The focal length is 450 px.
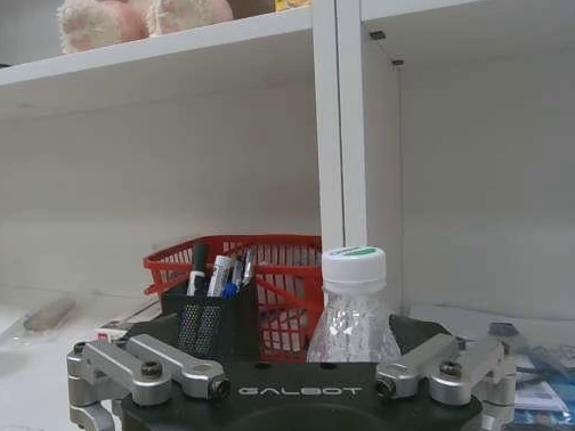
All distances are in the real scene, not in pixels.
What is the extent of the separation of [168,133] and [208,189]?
11.1cm

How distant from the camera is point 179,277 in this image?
47.1 centimetres

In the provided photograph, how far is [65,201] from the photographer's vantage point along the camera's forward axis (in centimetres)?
78.8

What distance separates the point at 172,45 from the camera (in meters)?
0.401

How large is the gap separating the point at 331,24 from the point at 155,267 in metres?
0.324

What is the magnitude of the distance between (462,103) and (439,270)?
0.210 m

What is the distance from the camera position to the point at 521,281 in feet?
1.810

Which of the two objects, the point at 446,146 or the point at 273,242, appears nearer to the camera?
the point at 446,146

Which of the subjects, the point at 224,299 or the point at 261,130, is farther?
the point at 261,130

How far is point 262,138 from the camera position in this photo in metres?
0.639

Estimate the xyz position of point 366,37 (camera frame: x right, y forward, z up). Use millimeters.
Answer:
(64, 368, 145)

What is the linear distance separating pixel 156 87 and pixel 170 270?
239 millimetres

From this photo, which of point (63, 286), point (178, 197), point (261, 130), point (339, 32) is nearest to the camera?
point (339, 32)

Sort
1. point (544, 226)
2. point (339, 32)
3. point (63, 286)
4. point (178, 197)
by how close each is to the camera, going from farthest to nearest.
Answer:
point (63, 286) → point (178, 197) → point (544, 226) → point (339, 32)

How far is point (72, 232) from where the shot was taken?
79.4 centimetres

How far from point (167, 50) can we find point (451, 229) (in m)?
0.395

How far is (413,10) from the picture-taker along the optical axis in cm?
33.0

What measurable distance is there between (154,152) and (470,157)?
461 millimetres

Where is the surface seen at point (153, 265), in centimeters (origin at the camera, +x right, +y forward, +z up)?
(-15.7, 51.4, -5.8)

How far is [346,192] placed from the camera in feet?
1.200

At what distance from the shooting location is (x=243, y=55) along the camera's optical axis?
429mm

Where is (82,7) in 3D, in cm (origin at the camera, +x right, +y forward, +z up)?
(-20.8, 44.3, 21.2)

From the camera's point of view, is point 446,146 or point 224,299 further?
point 446,146
